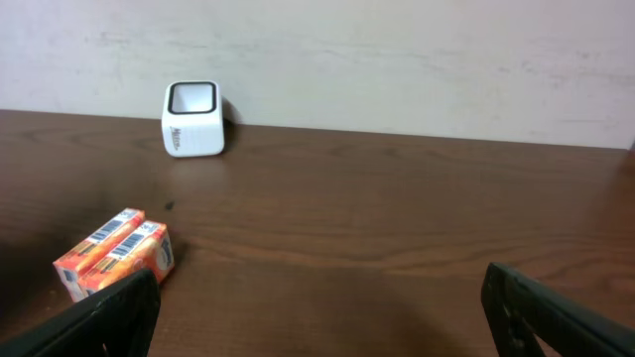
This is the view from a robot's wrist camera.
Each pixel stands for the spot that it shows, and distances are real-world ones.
Between the point at 529,328 and the point at 114,321, the distance is 9.9 centimeters.
Between the point at 612,216 and the point at 425,130, the distance is 29.8 centimeters.
Between the point at 602,297 and the point at 356,274, the distance is 23.2 centimeters.
Looking through the camera, the point at 403,237 is about 36.1 centimeters away.
